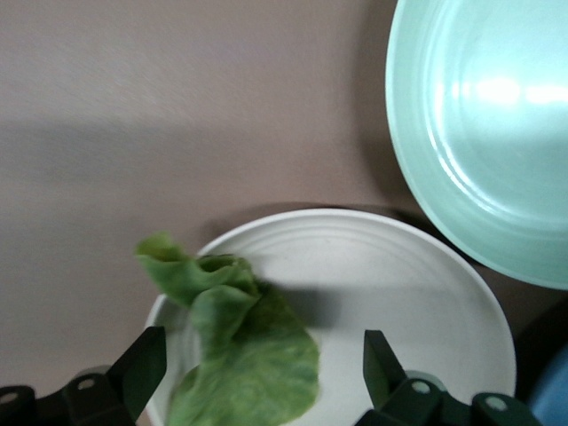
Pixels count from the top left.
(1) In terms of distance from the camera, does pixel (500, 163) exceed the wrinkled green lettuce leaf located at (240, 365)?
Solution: no
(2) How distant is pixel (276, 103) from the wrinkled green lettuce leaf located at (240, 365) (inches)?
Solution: 5.6
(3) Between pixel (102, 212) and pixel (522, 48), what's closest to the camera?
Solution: pixel (522, 48)
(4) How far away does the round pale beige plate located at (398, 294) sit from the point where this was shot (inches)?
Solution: 7.4
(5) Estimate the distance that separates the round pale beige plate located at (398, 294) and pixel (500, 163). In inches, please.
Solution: 3.3
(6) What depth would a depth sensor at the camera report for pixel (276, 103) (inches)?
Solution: 6.8
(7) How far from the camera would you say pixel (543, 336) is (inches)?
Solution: 7.7
